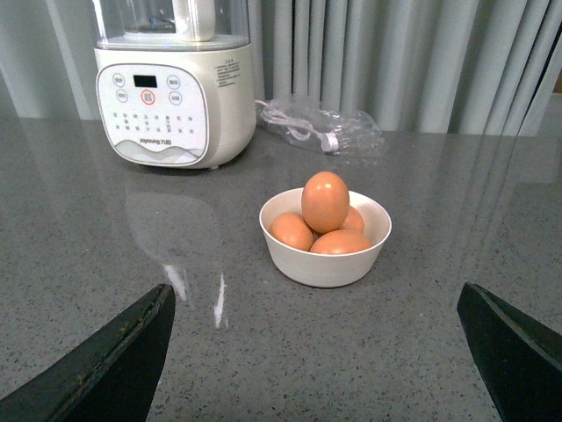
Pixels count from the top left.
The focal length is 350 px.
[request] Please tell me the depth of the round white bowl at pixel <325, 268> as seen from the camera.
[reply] 28.1 cm.
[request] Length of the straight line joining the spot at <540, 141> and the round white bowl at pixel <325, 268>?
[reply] 61.8 cm.
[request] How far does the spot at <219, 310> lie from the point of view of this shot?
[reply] 28.0 cm.
